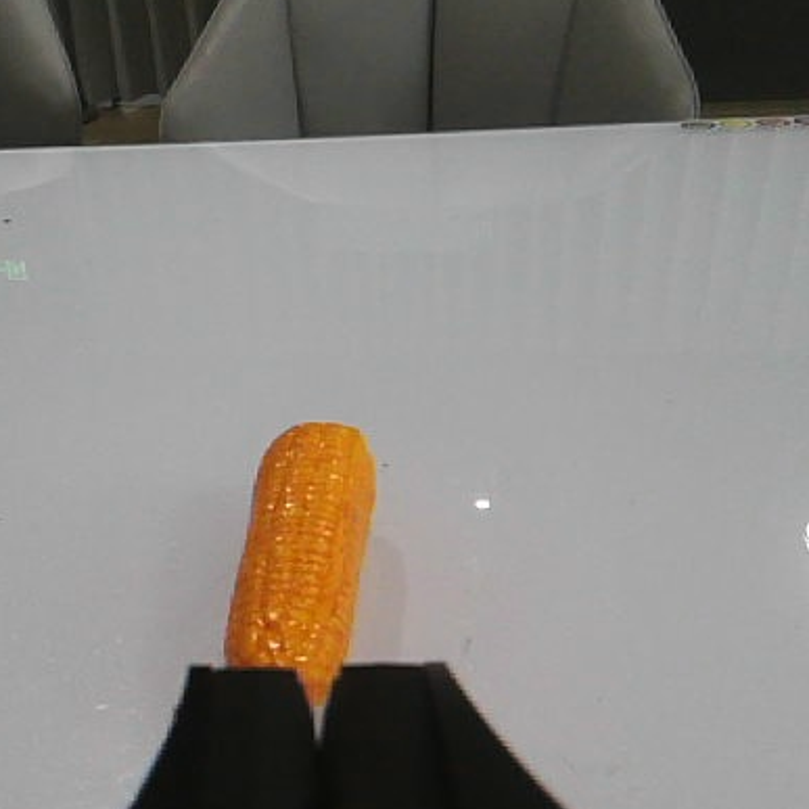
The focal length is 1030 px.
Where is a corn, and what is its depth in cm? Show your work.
Location: (293, 603)
Opposite edges: (244, 547), (359, 570)
Size in the image = √((359 - 244)² + (570 - 547)²) = 117 px
True size ≈ 3.8 cm
Depth = focal length × true size / size in the image = 1030 × 3.8 / 117 = 33.5 cm
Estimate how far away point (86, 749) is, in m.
0.32
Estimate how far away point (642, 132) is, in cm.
81.3
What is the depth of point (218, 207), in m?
0.73
